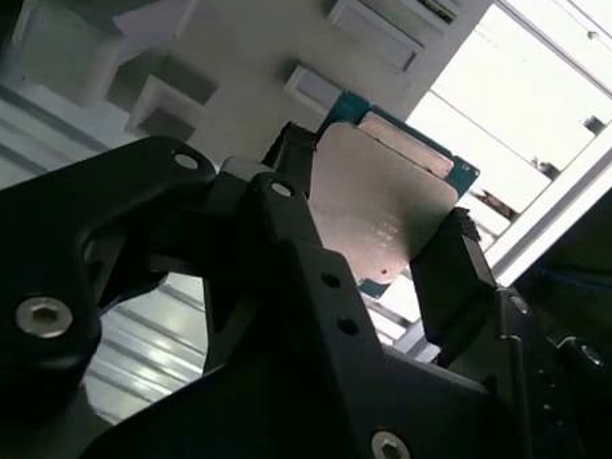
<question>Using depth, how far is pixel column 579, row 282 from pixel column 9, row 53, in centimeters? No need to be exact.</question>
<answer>Estimated: 130 cm.</answer>
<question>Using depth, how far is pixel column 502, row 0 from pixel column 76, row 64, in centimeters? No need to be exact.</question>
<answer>Estimated: 23 cm.</answer>
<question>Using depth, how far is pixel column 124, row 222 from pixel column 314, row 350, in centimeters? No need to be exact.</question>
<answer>Estimated: 4 cm.</answer>
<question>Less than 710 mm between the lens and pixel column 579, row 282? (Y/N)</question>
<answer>N</answer>
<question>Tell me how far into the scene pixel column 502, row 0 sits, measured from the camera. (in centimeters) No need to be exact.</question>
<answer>About 29 cm from the camera.</answer>
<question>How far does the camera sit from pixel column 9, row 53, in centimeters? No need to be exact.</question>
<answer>The depth is 33 cm.</answer>
